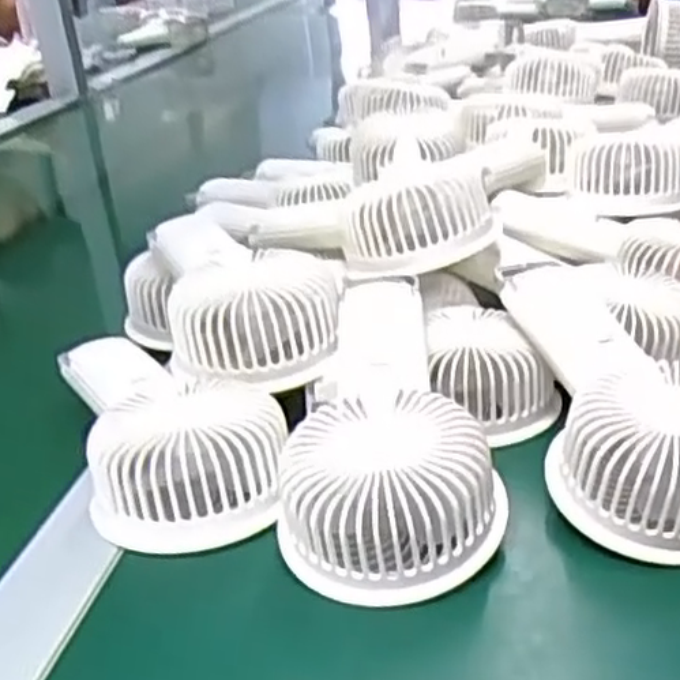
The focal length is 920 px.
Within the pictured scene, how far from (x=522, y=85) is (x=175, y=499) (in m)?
0.579

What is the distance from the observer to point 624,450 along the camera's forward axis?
343 mm

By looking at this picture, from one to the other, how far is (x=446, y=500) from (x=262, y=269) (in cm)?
18.7

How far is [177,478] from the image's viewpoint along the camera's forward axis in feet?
1.230

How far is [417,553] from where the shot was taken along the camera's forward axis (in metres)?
0.334

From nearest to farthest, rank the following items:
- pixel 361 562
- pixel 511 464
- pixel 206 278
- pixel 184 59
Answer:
pixel 361 562 → pixel 511 464 → pixel 206 278 → pixel 184 59

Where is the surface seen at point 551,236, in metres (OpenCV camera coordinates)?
(0.130, -0.064, 0.569)

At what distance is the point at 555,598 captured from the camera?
12.94 inches

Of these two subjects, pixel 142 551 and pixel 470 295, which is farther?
pixel 470 295

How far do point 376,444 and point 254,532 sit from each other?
7.1 cm

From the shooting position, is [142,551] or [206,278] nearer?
[142,551]

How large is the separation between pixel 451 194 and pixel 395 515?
0.221 m

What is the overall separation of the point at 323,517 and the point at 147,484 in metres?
0.083

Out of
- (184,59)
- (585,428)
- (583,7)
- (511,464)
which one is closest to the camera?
(585,428)

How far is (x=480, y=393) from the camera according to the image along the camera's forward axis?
0.451 m

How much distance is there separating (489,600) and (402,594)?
0.033m

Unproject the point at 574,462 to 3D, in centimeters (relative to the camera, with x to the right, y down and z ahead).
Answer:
(9.4, 4.9, 36.0)

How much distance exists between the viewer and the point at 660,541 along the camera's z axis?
13.23 inches

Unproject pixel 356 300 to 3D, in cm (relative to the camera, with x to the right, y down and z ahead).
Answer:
(0.8, -1.8, 44.4)

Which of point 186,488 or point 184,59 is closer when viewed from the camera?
point 186,488

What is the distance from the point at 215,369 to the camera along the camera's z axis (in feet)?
1.465

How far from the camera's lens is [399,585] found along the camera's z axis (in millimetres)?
332

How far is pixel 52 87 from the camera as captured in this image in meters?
1.338
